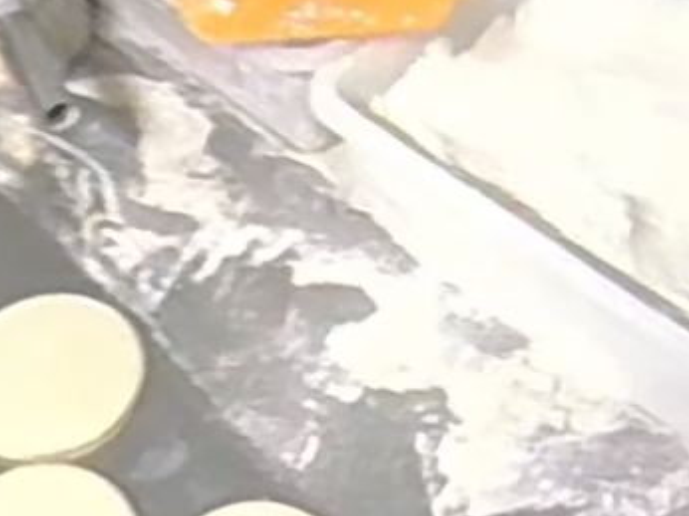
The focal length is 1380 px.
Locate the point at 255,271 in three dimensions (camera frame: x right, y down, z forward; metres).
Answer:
(-0.052, 0.008, 0.808)

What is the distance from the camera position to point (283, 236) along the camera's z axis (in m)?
0.82

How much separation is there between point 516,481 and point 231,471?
0.15 metres

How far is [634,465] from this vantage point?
2.367 ft

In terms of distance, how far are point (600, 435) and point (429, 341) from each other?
0.342 feet

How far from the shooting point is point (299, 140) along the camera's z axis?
33.73 inches

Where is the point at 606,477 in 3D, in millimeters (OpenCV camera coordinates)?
(132, 111, 718)

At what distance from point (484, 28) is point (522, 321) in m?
0.19

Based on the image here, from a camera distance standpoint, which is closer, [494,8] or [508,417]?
[508,417]

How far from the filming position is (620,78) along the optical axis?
0.82 meters

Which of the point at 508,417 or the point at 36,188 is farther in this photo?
the point at 36,188

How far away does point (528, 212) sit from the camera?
0.75 meters

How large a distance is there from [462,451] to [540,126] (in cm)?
19.9

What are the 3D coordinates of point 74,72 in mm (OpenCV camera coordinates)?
(-181, -124, 916)

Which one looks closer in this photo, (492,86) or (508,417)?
(508,417)

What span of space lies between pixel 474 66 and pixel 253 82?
0.14 m

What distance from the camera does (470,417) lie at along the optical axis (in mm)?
740

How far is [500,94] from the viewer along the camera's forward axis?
0.81m

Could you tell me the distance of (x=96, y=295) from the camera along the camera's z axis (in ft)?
2.63

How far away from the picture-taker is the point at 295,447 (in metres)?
0.73

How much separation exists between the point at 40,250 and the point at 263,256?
5.30 inches
